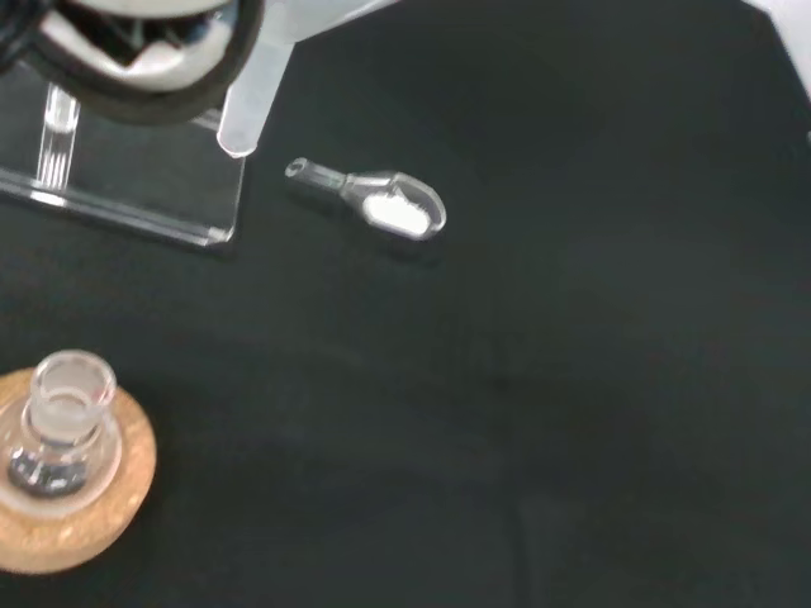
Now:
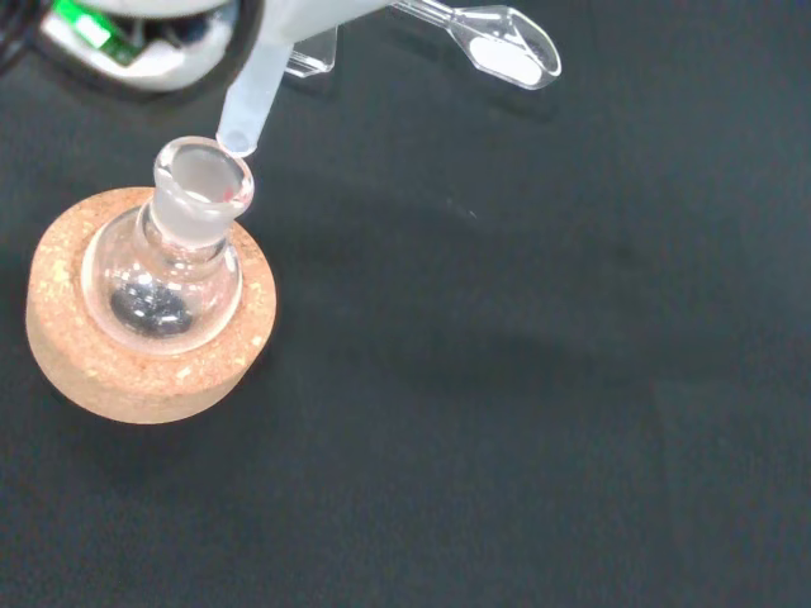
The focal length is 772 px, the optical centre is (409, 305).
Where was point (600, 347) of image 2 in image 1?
[466, 475]
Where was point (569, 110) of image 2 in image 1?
[454, 255]
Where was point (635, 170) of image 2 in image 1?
[513, 306]
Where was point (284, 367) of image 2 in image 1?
[167, 514]
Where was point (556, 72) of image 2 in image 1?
[440, 225]
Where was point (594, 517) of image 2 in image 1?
out of view
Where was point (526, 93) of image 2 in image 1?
[413, 243]
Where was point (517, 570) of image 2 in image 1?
out of view
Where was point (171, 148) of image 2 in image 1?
[46, 364]
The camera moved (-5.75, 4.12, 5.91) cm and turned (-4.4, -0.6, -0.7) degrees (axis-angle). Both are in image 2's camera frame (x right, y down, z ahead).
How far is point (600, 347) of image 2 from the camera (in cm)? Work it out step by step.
In image 1: (466, 475)
Lens distortion: small
Without the rotation = (466, 475) rotated by (4.4, 0.6, 0.7) degrees = (472, 415)
Parallax in x = 472 − 600 = -128 px
Pixels from centre = 472 − 409 = 63 px
Depth = (focal length × move right − pixels from centre × move ahead) ÷ parallax = (772 × (-5.75) − 63 × 5.91) ÷ (-128) = (-4439 − 372.33) ÷ (-128) = -4811.33 ÷ (-128) = 37.6 cm
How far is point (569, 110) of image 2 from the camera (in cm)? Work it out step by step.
In image 1: (454, 255)
Lens distortion: small
Without the rotation = (454, 255) rotated by (4.4, 0.6, 0.7) degrees = (463, 196)
Parallax in x = 463 − 569 = -106 px
Pixels from centre = 463 − 409 = 54 px
Depth = (focal length × move right − pixels from centre × move ahead) ÷ parallax = (772 × (-5.75) − 54 × 5.91) ÷ (-106) = (-4439 − 319.14) ÷ (-106) = -4758.14 ÷ (-106) = 44.9 cm
